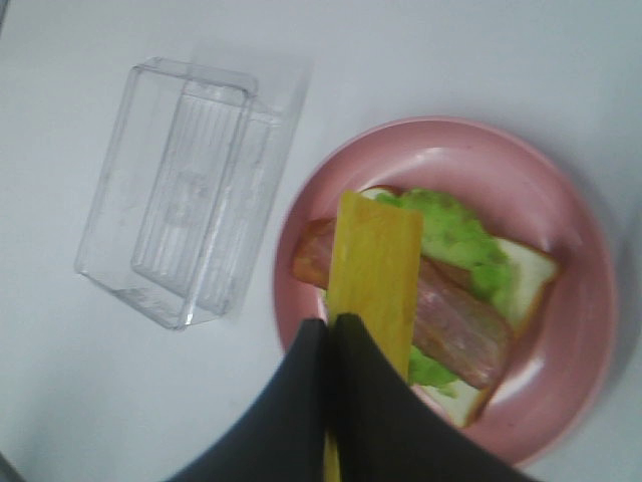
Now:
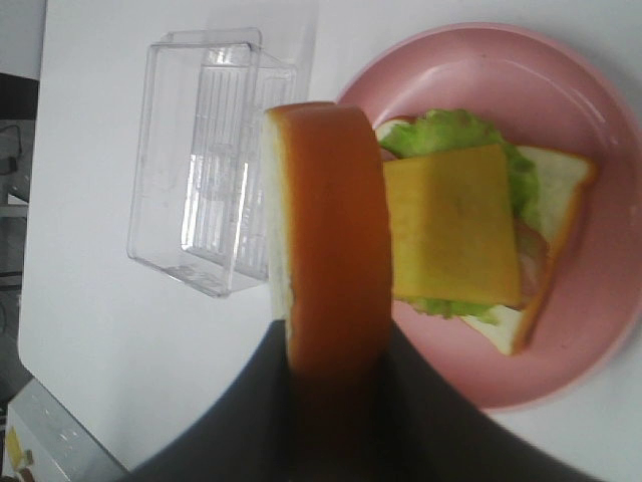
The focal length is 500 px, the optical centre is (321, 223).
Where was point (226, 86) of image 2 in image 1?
[206, 117]
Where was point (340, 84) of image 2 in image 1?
[326, 141]
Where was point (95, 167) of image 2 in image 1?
[42, 169]
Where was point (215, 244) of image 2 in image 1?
[170, 270]
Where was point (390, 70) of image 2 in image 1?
[382, 142]
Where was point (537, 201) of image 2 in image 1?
[506, 290]
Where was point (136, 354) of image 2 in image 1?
[62, 375]
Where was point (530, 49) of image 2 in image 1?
[514, 152]
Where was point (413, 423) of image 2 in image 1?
on the gripper
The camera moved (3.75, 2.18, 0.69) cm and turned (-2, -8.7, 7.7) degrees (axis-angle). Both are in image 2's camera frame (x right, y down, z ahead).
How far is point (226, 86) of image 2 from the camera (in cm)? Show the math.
Match in image 1: (206, 117)
Lens distortion: small
Without the rotation = (206, 117) rotated by (2, 8.7, -7.7) degrees = (269, 113)
Shift in x = 269 - 226 = 43 px
Pixels from centre = 269 - 321 = -52 px
Depth = (focal length × move right - pixels from centre × move ahead) / shift = (500 × 3.75 - (-52) × 0.69) / 43 = (1875 - (-35.88)) / 43 = 1910.88 / 43 = 44.4 cm
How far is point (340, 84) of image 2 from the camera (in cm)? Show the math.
Match in image 1: (326, 141)
Lens distortion: small
Without the rotation = (326, 141) rotated by (2, 8.7, -7.7) degrees = (390, 117)
Shift in x = 390 - 340 = 50 px
Pixels from centre = 390 - 321 = 69 px
Depth = (focal length × move right - pixels from centre × move ahead) / shift = (500 × 3.75 - 69 × 0.69) / 50 = (1875 - 47.61) / 50 = 1827.39 / 50 = 36.5 cm
